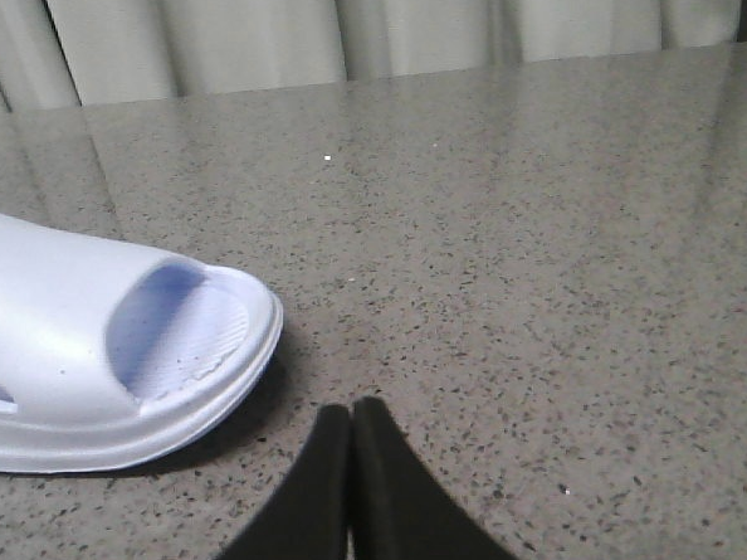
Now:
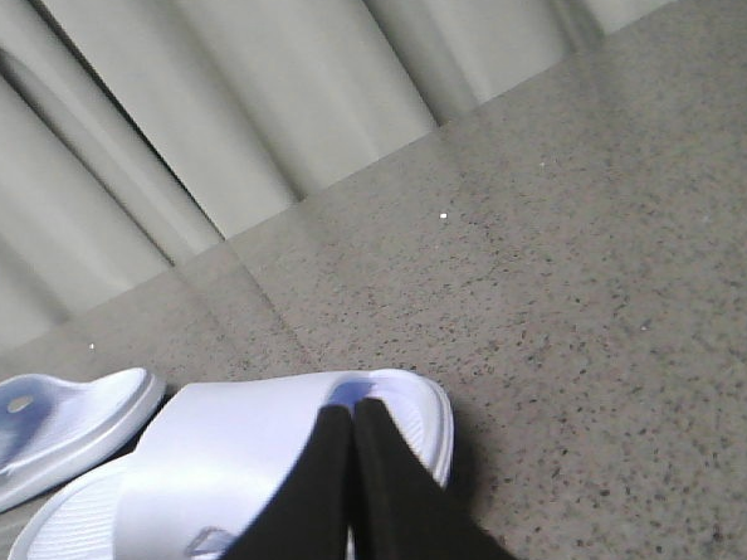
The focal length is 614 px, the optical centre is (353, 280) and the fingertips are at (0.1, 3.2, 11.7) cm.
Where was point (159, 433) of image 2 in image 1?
out of view
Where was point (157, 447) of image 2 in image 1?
out of view
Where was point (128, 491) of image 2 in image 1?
out of view
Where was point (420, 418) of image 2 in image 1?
[247, 320]
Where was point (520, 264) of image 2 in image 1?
[387, 222]
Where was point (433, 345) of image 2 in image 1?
[278, 267]
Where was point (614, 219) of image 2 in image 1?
[484, 210]
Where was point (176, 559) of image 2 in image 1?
out of view
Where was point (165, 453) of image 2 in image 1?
out of view
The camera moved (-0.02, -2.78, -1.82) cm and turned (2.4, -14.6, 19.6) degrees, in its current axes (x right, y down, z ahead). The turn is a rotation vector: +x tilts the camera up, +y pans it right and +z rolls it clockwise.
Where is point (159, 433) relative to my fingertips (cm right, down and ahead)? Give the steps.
Match in image 1: out of view, so can't triangulate
Estimated depth ≈ 25.5 cm
Right of the camera = (x - centre x) * depth / focal length = (159 - 353) * 25.5 / 614 = -8.1 cm
Down from the camera = (y - centre y) * depth / focal length = (433 - 280) * 25.5 / 614 = 6.4 cm
Offset = (right, down, depth) - fingertips = (-8.1, 6.4, 25.5) - (0.1, 3.2, 11.7) = (-8.2, 3.2, 13.8) cm
Would closing now pinch that exact spot? no
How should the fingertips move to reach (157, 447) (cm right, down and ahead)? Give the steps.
Match in image 1: out of view, so can't triangulate
Estimated depth ≈ 24.8 cm
Right of the camera = (x - centre x) * depth / focal length = (157 - 353) * 24.8 / 614 = -7.9 cm
Down from the camera = (y - centre y) * depth / focal length = (447 - 280) * 24.8 / 614 = 6.7 cm
Offset = (right, down, depth) - fingertips = (-7.9, 6.7, 24.8) - (0.1, 3.2, 11.7) = (-8.0, 3.5, 13.1) cm
Would closing now pinch that exact spot? no
